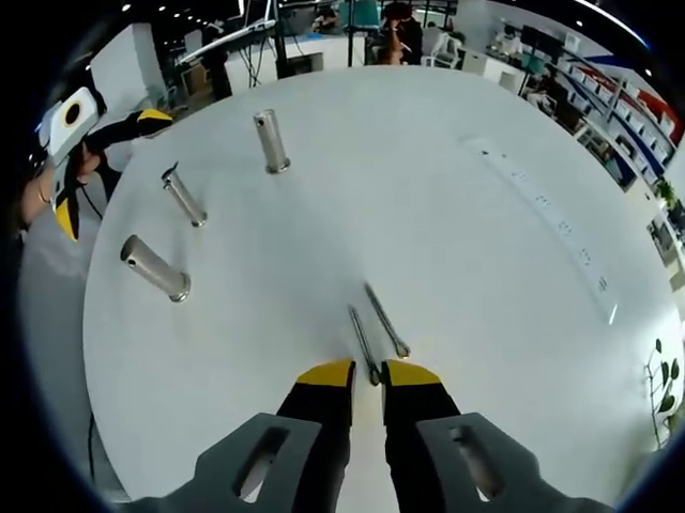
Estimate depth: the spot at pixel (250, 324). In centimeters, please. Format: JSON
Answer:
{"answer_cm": 13.5}
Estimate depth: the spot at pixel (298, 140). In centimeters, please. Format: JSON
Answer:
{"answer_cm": 23.8}
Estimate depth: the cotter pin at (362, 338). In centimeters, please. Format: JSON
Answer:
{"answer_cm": 13.2}
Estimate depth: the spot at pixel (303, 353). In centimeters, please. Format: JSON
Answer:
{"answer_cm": 12.7}
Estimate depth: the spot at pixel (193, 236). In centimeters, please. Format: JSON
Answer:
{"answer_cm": 17.0}
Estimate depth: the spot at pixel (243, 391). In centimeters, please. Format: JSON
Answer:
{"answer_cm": 11.2}
